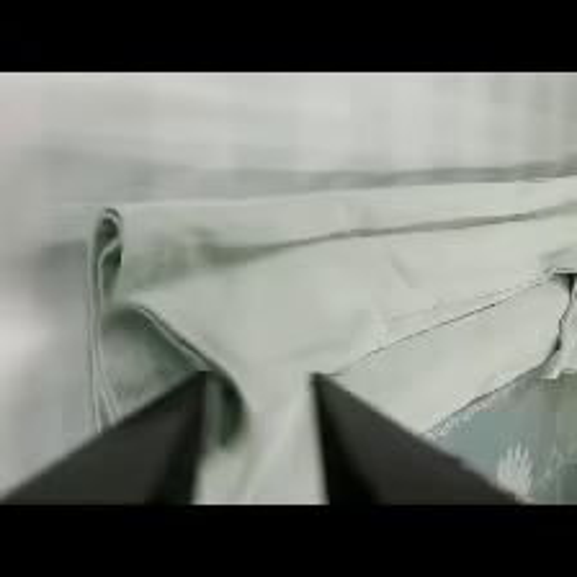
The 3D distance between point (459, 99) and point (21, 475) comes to 12.5 inches.
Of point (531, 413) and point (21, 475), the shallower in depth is point (21, 475).
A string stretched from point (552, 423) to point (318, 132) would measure 16.7 inches.
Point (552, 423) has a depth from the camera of 22.5 inches.
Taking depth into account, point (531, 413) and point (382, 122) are 13.0 inches apart.
